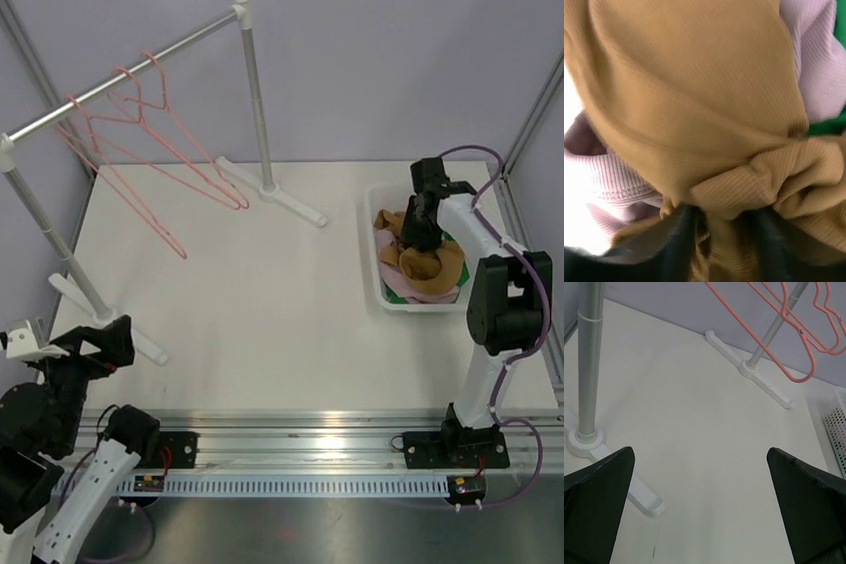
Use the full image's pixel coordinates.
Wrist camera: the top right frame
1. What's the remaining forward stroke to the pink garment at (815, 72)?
roughly 0.039m
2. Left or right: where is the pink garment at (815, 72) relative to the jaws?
right
